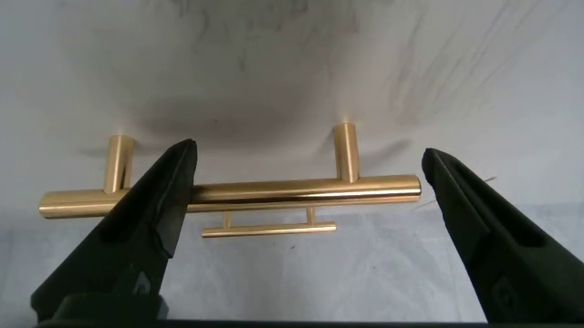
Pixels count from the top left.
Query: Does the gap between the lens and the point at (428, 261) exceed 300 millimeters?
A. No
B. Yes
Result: B
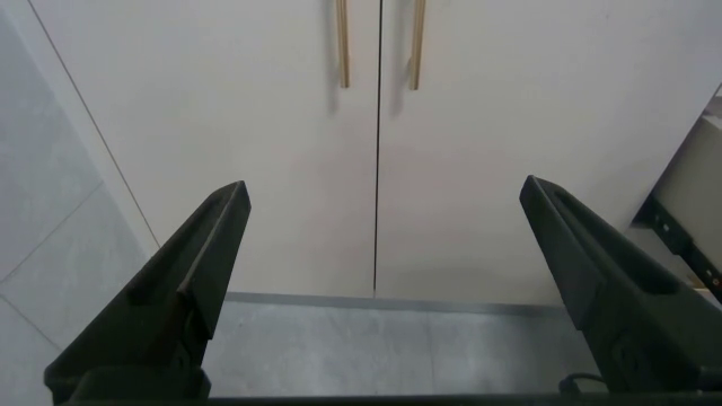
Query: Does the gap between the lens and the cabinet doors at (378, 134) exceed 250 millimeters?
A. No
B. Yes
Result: B
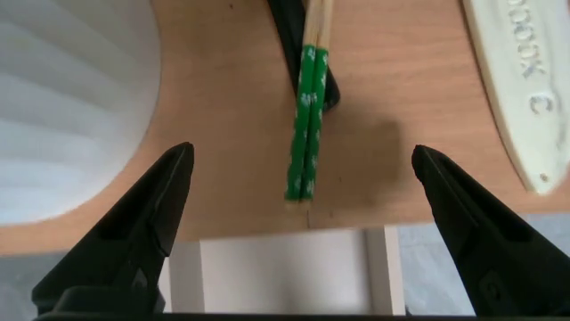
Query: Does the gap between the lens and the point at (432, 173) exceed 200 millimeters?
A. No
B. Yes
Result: A
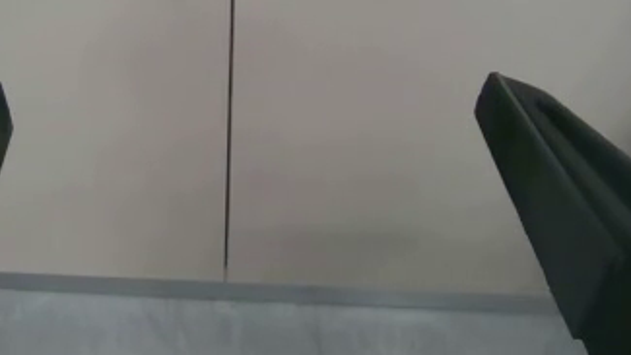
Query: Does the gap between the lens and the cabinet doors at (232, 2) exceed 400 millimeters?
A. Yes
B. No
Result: A
